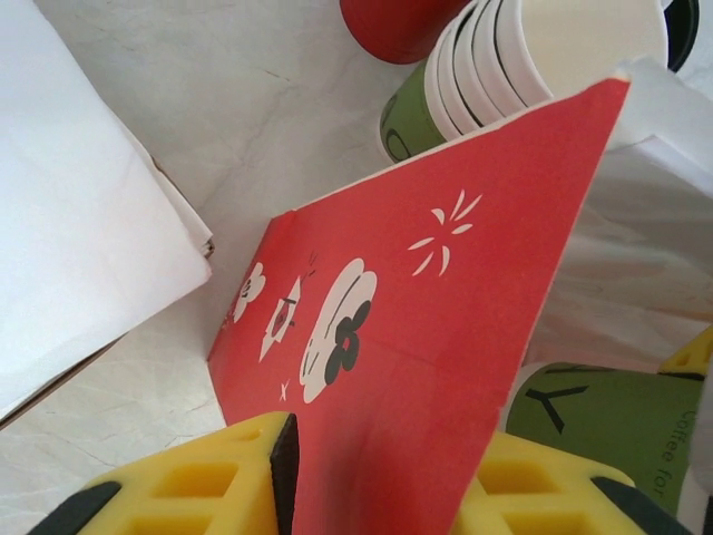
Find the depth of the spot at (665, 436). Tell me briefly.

Looks like 14.1 cm.

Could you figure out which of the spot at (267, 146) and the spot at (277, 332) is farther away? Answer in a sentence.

The spot at (267, 146) is further away.

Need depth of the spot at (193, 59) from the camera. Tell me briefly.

About 29.1 cm.

